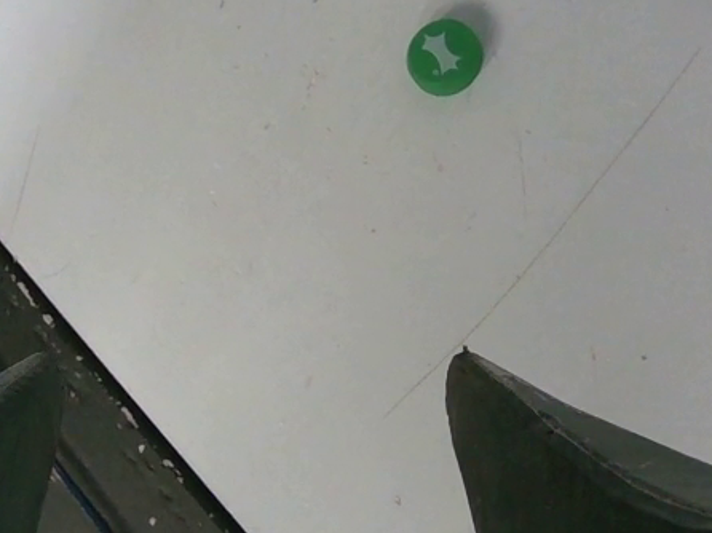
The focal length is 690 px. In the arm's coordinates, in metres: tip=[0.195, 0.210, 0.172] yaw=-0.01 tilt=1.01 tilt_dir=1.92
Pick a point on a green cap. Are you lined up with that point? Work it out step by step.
Green cap: at (444, 48)
Spot straight below the gripper: (444, 331)
Gap right in the image ≈ 0.006 m
Gap up in the image ≈ 0.116 m
Image right, in the arm's axes = (cos(yaw), sin(yaw)) = (cos(-0.01), sin(-0.01)) = (1.000, -0.010)
Image up, in the arm's axes = (-sin(yaw), cos(yaw)) = (0.010, 1.000)
Move = gap right · image right + gap up · image up = 0.006 · (1.000, -0.010) + 0.116 · (0.010, 1.000) = (0.007, 0.116) m
New position = tip + move = (0.195, 0.210) + (0.007, 0.116) = (0.202, 0.326) m
Length of the move = √(0.007² + 0.116²) = 0.116 m
Lined up (within 0.02 m)? 0.116 ≥ 0.02, so no
